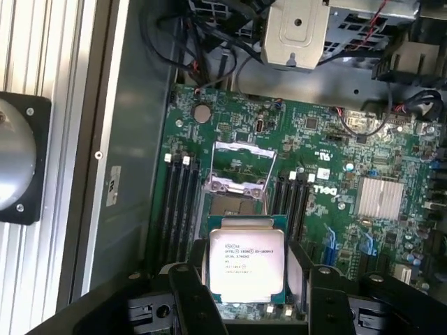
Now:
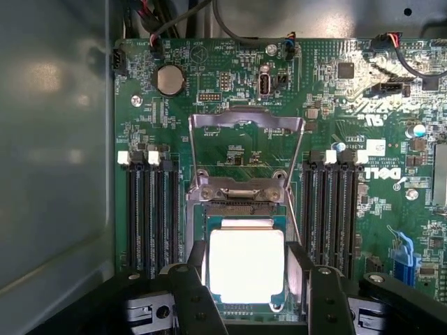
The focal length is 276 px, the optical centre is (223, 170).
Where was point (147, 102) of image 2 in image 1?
[185, 125]
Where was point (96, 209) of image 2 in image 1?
[147, 186]
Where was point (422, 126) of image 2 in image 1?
[351, 164]
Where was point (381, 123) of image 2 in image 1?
[329, 159]
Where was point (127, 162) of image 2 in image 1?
[169, 160]
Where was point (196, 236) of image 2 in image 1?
[204, 213]
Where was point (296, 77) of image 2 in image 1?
[280, 123]
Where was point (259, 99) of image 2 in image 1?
[255, 133]
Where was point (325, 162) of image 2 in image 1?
[289, 178]
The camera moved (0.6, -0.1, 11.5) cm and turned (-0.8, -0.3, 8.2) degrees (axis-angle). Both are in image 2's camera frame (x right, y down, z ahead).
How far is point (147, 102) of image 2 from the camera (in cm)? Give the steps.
Match in image 1: (185, 125)
Lens distortion: small
Without the rotation = (185, 125) rotated by (0.8, 0.3, -8.2) degrees = (180, 127)
Parallax in x = 180 - 147 = 33 px
Pixels from centre = 180 - 223 = -43 px
Depth = (focal length * move right - pixels from centre * move ahead) / parallax = (276 * 0.6 - (-43) * 11.5) / 33 = (165.6 - (-494.5)) / 33 = 660.1 / 33 = 20.0 cm
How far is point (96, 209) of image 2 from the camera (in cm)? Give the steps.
Match in image 1: (147, 186)
Lens distortion: small
Without the rotation = (147, 186) rotated by (0.8, 0.3, -8.2) degrees = (151, 193)
Parallax in x = 151 - 96 = 55 px
Pixels from centre = 151 - 223 = -72 px
Depth = (focal length * move right - pixels from centre * move ahead) / parallax = (276 * 0.6 - (-72) * 11.5) / 55 = (165.6 - (-828)) / 55 = 993.6 / 55 = 18.1 cm
